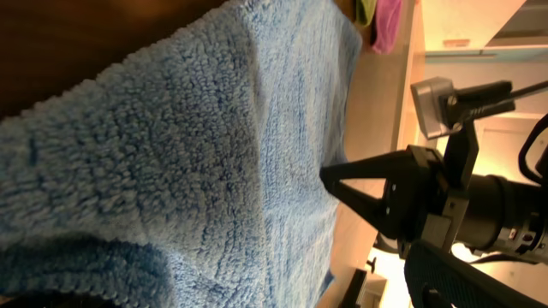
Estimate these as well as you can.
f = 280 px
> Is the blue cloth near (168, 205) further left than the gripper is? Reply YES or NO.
YES.
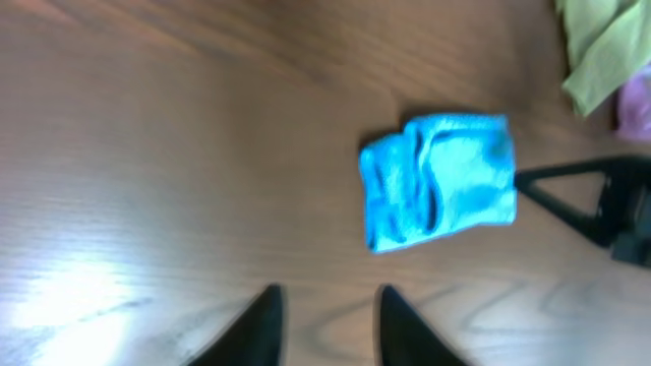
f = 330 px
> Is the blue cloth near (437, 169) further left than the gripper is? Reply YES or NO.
NO.
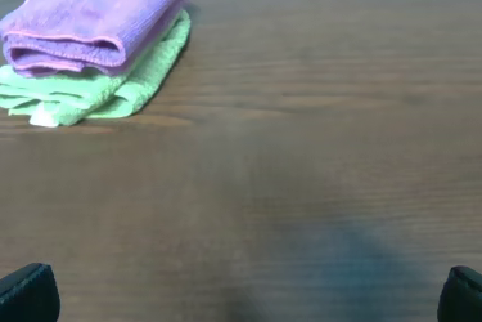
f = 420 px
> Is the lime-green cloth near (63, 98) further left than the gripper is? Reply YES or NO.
YES.
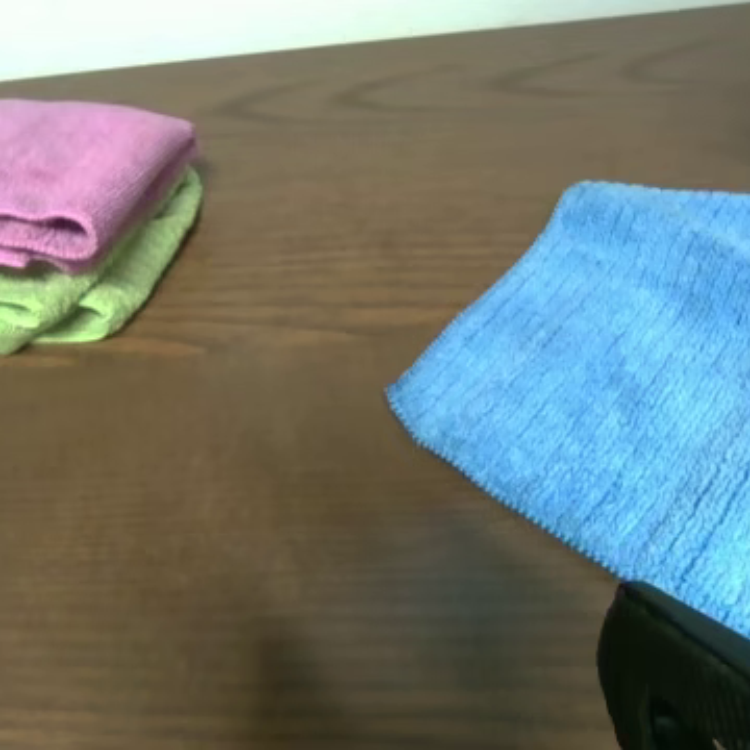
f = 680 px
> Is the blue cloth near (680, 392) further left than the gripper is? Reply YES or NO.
NO.
